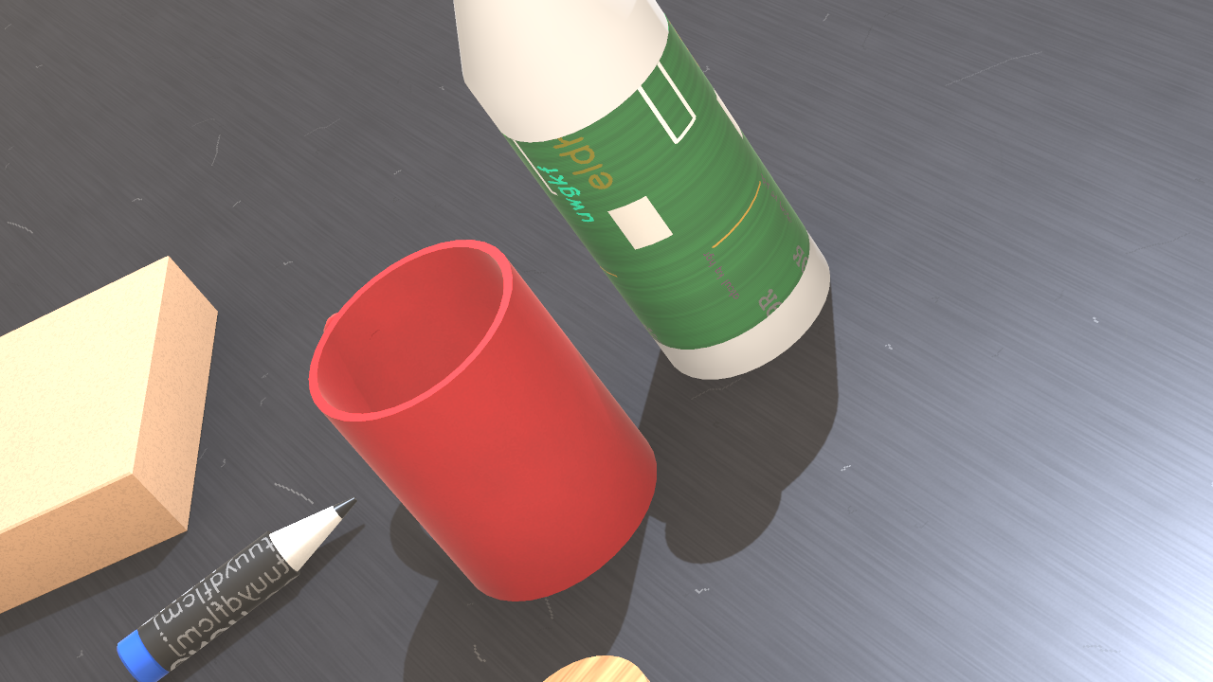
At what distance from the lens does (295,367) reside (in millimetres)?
939

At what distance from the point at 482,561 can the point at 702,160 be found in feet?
0.458

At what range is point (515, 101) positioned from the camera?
734mm

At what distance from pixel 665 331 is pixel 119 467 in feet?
0.707

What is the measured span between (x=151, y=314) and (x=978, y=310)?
338 mm

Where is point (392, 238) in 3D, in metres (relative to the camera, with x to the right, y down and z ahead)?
(-0.082, -0.039, 0.965)

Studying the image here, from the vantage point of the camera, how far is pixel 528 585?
0.776m

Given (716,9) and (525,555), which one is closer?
(525,555)

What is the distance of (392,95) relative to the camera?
1.040 m

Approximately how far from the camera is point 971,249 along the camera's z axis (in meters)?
0.787

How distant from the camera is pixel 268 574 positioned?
0.839m

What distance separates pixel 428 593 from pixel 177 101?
402mm

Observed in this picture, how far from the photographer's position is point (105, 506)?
2.926ft

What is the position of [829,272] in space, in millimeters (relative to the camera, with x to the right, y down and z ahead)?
(72, -22, 815)

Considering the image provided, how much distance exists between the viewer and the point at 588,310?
2.849 feet

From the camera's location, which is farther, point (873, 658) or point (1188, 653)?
point (873, 658)

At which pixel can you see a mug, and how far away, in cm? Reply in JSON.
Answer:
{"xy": [492, 429], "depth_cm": 73.6}

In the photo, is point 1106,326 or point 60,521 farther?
point 60,521
